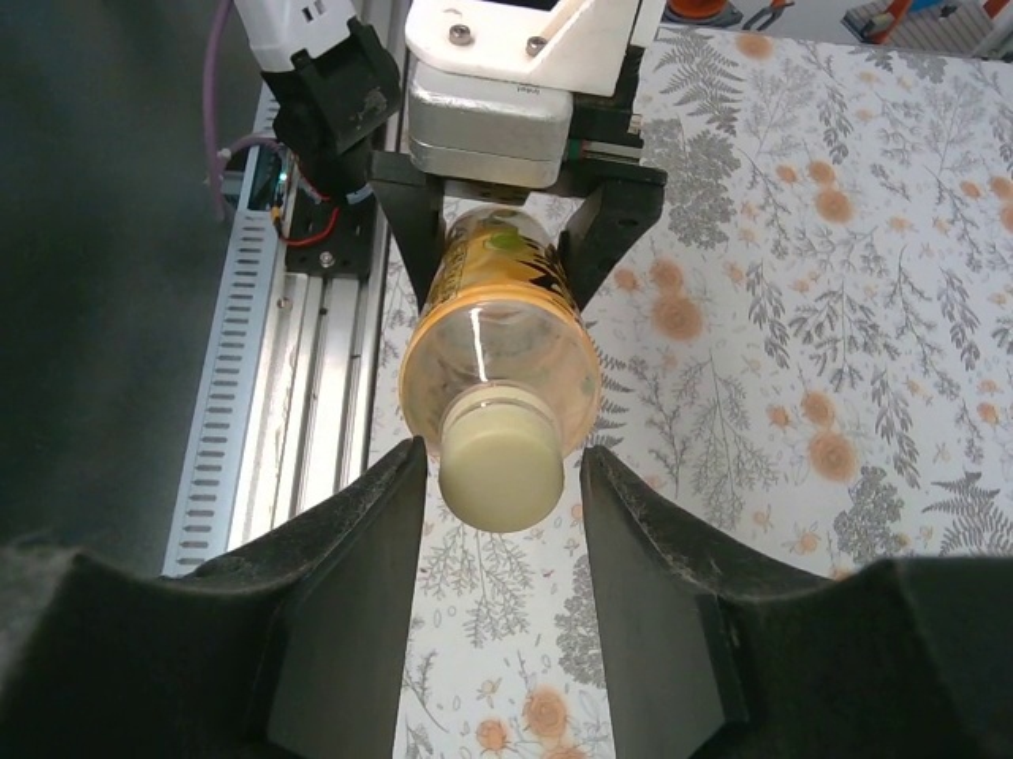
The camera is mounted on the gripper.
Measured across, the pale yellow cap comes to 0.03 m.
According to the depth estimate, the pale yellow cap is 0.14 m from the camera.
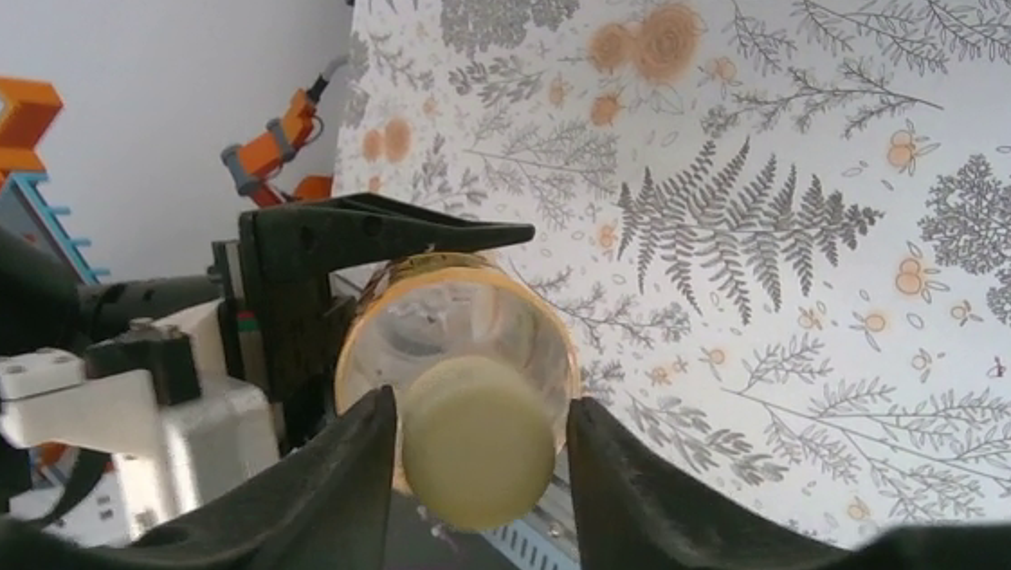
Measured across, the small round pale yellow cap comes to 0.03 m.
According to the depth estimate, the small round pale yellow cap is 0.14 m from the camera.
